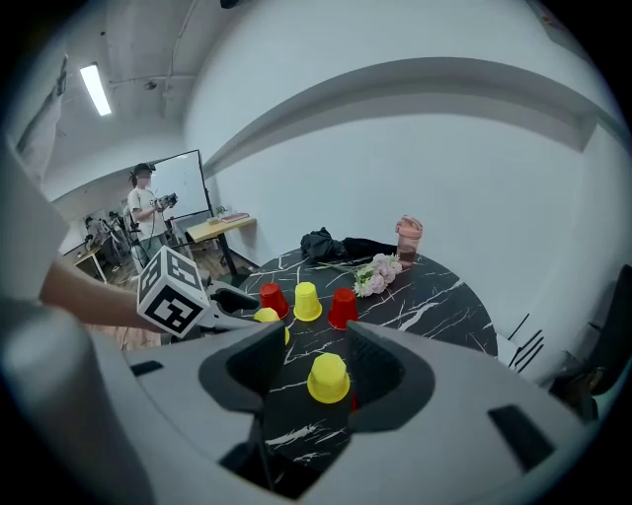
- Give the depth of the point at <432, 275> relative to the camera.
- 45.8cm.
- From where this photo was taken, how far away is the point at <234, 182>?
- 150.7cm.
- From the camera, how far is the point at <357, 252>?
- 59.3cm.
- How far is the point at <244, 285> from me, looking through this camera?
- 48.2cm.
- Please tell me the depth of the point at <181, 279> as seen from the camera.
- 13.3cm.
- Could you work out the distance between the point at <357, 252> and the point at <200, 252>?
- 322.9cm.
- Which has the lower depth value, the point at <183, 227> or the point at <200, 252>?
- The point at <183, 227>.
